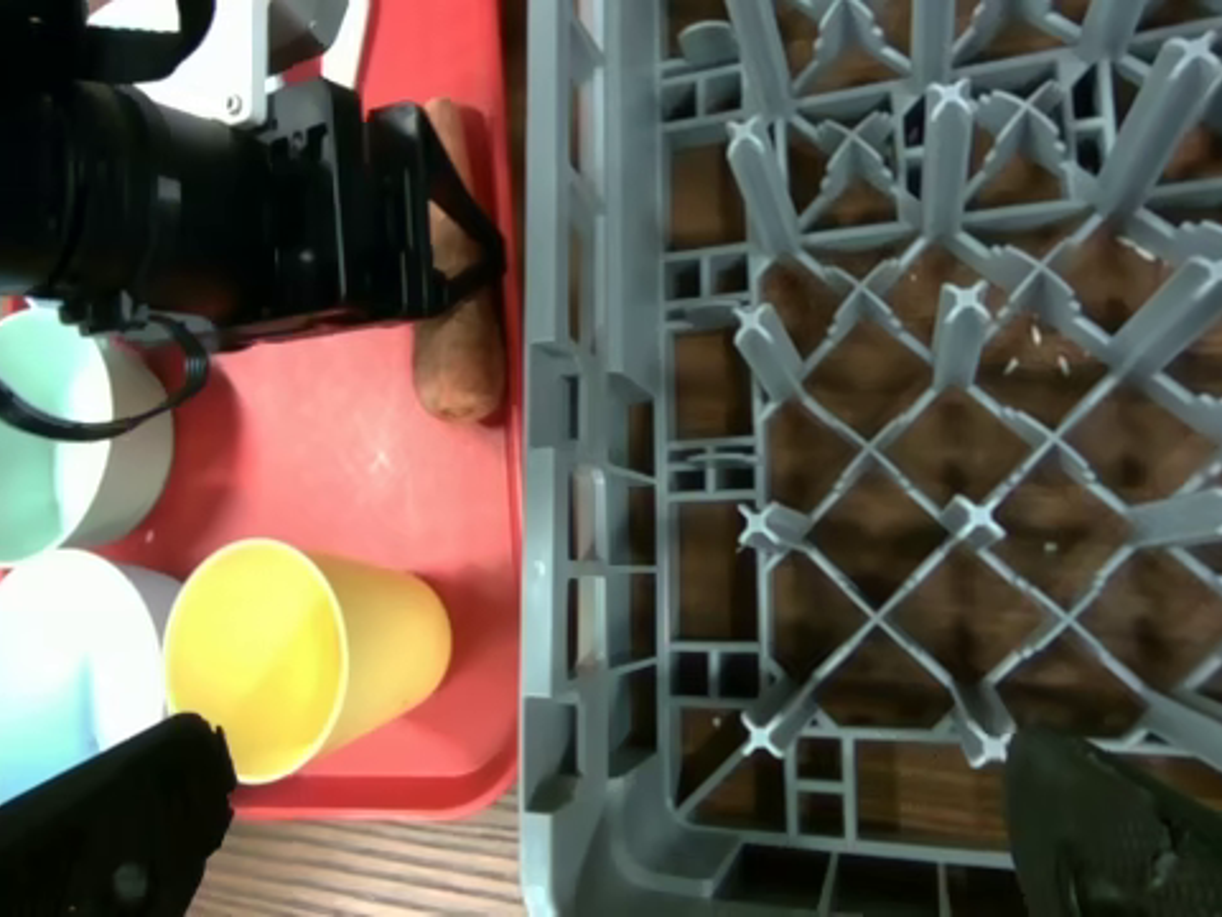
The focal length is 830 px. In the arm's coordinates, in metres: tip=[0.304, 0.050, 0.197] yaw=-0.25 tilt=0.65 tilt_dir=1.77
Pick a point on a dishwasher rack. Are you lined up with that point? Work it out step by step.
Dishwasher rack: at (950, 383)
Going straight down, the gripper lands at: (797, 640)
Offset right in the picture ~ 0.053 m
Offset up in the picture ~ 0.085 m
Picture right, in the arm's axes = (cos(yaw), sin(yaw)) = (cos(-0.25), sin(-0.25)) = (0.969, -0.247)
Picture up, in the arm's axes = (-sin(yaw), cos(yaw)) = (0.247, 0.969)
Move = offset right * picture right + offset up * picture up = 0.053 * (0.969, -0.247) + 0.085 * (0.247, 0.969) = (0.072, 0.069) m
Goal = tip + move = (0.304, 0.050) + (0.072, 0.069) = (0.376, 0.119) m
Length of the move = sqrt(0.072**2 + 0.069**2) = 0.100 m
Lined up (within 0.02 m)? 0.100 >= 0.02, so no
